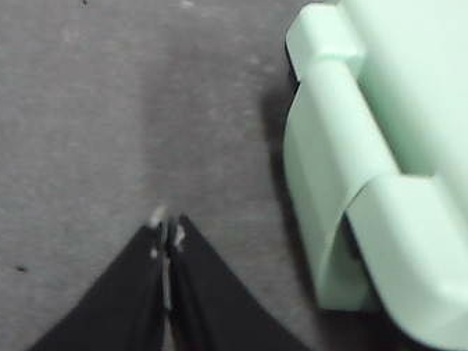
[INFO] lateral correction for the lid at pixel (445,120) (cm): right: 9.6
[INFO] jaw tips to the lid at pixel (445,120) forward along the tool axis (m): 0.099
